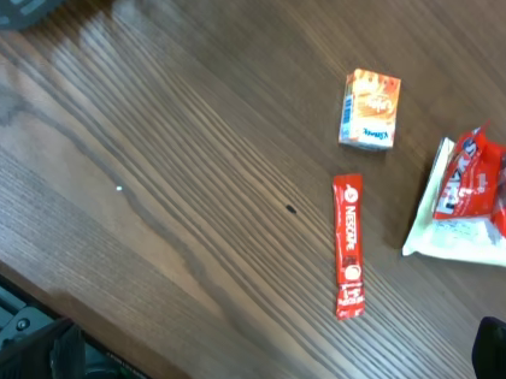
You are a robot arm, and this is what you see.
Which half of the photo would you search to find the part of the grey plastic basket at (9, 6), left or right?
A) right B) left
B) left
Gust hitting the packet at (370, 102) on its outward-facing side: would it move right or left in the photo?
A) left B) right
A) left
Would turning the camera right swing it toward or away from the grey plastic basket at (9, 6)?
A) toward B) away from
B) away from
